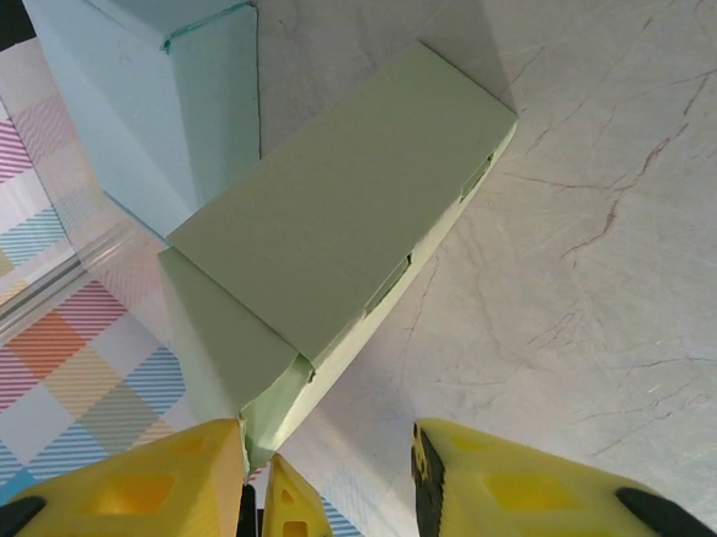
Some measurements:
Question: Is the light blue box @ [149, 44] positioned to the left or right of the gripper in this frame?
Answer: left

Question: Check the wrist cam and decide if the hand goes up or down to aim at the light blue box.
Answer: up

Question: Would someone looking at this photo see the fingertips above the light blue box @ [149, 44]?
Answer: no

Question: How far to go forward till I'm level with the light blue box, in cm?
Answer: 11.6 cm

